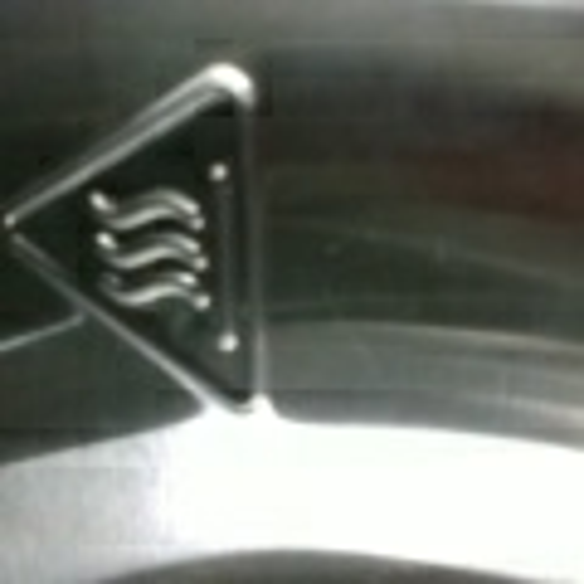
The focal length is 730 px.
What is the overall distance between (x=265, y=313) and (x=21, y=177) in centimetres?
2.7

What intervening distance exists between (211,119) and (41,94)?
0.017 metres

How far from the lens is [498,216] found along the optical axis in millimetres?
62

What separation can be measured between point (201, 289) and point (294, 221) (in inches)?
0.49

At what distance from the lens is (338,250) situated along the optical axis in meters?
0.067

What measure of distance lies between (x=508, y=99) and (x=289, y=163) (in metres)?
0.019

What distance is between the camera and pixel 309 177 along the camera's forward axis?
6.5cm

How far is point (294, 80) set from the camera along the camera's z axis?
0.206 feet

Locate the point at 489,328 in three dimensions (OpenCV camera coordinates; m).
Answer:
(0.016, 0.001, 0.066)

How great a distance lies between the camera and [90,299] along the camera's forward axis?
0.077 m

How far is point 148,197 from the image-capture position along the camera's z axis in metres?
0.070

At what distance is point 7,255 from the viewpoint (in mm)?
77

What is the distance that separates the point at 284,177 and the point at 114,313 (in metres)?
0.024

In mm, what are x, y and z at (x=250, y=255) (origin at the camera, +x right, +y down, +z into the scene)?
(-6, -6, 70)

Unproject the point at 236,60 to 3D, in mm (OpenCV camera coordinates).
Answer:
(-7, -22, 64)

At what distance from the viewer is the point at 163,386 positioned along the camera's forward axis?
0.257 ft

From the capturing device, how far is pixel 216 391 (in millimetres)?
77
